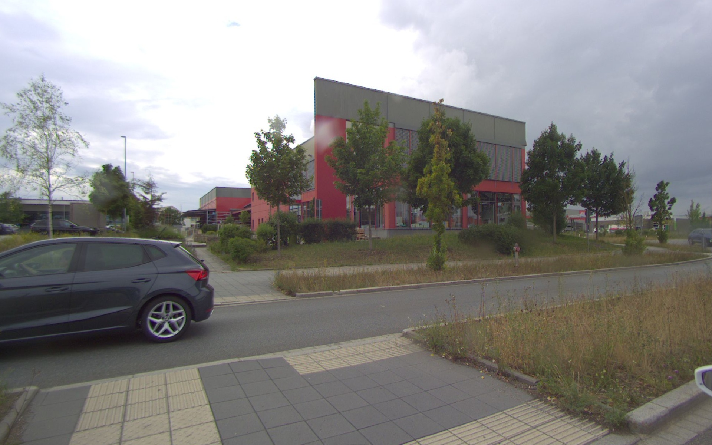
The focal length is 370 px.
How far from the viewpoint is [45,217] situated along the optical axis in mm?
13218

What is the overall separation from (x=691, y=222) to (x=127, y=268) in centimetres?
8976

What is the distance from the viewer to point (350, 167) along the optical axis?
59.9 feet

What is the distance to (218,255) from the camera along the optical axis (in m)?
5.53

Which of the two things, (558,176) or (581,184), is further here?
(581,184)

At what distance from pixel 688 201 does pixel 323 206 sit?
77.5m

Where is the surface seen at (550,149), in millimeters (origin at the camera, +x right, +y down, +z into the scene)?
(14605, -5513, 27728)

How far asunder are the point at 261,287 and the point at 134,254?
4.87 metres

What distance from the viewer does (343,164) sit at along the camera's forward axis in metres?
18.4

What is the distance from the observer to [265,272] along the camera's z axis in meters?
13.1

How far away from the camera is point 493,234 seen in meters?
23.2

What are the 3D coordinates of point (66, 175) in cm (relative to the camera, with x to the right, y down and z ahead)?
(-1023, -168, 1278)

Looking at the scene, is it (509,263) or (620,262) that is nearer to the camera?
(509,263)

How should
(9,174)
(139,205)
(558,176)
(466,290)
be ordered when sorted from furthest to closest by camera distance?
(558,176)
(139,205)
(9,174)
(466,290)

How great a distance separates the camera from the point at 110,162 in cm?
2783

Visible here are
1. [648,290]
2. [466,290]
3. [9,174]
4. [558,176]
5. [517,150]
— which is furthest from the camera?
[517,150]

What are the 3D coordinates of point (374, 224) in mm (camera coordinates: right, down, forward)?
(1329, -74, 30889)

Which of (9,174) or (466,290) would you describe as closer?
(466,290)

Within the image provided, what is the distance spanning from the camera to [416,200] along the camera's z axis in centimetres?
2277

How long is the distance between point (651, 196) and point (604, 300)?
1489 inches

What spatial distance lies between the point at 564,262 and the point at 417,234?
11546 mm

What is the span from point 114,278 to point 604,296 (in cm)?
849

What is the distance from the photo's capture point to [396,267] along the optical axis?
13514 millimetres
